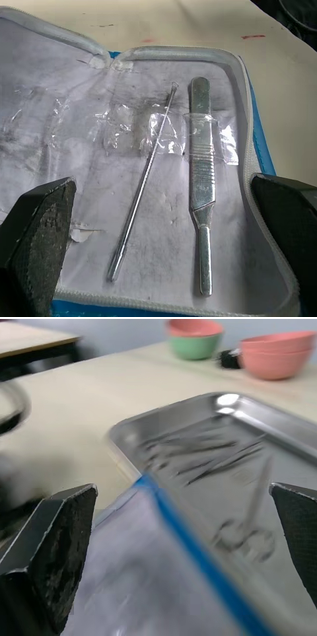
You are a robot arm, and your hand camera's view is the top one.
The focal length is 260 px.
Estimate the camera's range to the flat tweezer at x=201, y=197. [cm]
Roughly 10.1cm.
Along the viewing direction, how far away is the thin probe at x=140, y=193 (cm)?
Roughly 10.1cm.
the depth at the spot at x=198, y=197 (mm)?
Roughly 101mm.
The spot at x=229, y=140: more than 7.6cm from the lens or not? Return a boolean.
True
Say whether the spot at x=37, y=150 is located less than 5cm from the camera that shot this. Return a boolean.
False
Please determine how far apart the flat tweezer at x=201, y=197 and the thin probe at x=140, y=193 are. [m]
Roughly 0.023m.
